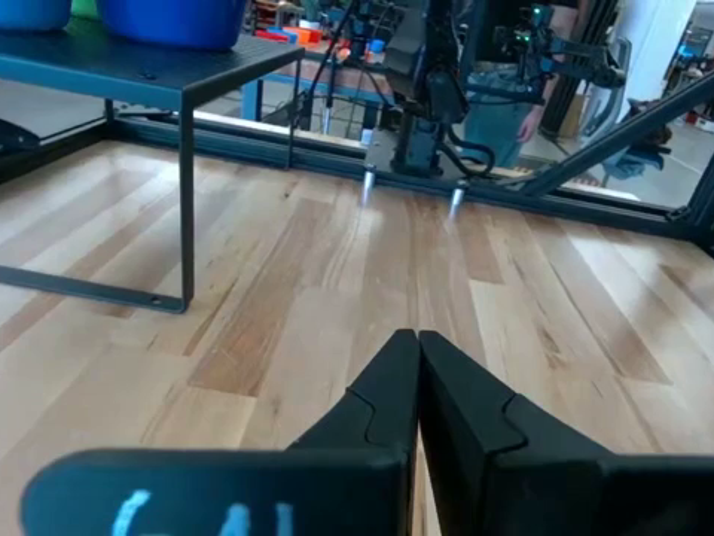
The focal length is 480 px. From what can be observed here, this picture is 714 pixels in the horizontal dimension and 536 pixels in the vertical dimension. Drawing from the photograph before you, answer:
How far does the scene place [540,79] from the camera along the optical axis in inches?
60.52

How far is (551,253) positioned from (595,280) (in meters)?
0.053

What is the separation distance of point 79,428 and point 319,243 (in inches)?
9.42

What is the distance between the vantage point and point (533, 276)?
0.430 m

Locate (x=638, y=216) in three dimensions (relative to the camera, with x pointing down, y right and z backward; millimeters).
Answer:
(-64, 350, -579)

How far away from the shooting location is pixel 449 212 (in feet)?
1.771

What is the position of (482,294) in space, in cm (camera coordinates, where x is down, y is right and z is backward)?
(2.1, 10.3, -38.8)

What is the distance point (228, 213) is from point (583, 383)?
0.327 meters

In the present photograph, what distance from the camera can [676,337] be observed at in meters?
0.374

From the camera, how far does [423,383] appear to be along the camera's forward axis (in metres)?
0.086

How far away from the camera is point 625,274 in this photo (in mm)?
464

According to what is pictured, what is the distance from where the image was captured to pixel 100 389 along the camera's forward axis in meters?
0.245

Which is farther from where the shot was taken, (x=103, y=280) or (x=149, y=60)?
(x=103, y=280)

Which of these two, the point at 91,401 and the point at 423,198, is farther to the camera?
the point at 423,198

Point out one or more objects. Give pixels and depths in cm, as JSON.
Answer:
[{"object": "table", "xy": [417, 291], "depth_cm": 37.8}]

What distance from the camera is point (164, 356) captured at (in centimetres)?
27.2

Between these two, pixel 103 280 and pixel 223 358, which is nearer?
pixel 223 358

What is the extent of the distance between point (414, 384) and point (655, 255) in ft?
1.816
